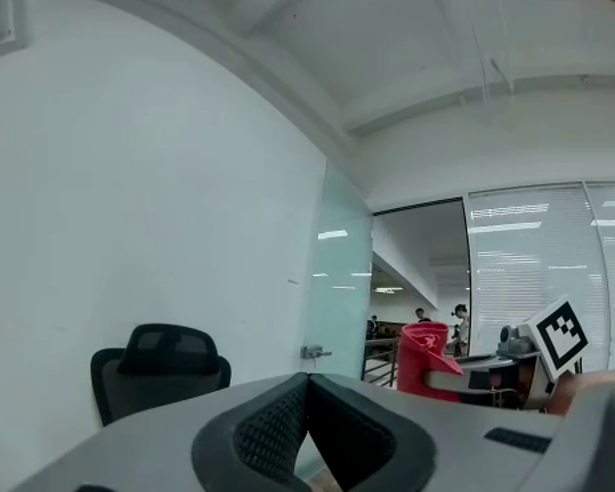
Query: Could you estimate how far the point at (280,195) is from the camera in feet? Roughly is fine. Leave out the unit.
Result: 4
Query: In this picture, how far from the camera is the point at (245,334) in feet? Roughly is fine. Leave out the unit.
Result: 3
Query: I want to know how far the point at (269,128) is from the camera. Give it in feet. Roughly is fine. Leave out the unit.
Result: 4
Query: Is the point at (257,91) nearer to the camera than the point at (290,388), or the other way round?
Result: point at (290,388)
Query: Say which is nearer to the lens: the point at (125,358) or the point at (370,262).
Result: point at (125,358)
